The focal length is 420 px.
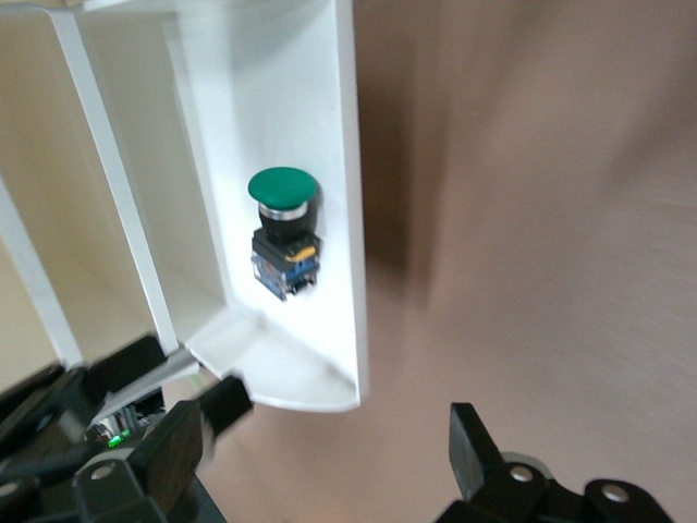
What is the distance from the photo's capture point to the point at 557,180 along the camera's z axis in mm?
231

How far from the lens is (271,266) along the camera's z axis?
0.260 m

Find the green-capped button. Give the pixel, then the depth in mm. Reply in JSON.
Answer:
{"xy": [282, 234], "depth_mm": 247}

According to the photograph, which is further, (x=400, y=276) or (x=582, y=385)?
(x=400, y=276)

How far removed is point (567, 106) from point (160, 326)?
31.7 cm

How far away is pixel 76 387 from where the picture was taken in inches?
10.02

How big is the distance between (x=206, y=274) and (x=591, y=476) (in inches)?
13.87

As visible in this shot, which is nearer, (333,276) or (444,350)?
(333,276)

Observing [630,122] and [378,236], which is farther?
[378,236]

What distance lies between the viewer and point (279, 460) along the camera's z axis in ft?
2.293

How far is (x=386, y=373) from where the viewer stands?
1.331 ft

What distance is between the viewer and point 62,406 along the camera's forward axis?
0.795ft

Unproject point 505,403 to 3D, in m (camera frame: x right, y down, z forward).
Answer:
(0.114, 0.102, 0.312)

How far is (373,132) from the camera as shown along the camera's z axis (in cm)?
31.4

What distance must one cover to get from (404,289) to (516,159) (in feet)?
0.465

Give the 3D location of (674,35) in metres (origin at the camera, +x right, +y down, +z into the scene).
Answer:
(0.136, -0.097, 0.177)

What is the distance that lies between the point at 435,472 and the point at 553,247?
264 mm

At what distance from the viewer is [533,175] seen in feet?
0.788
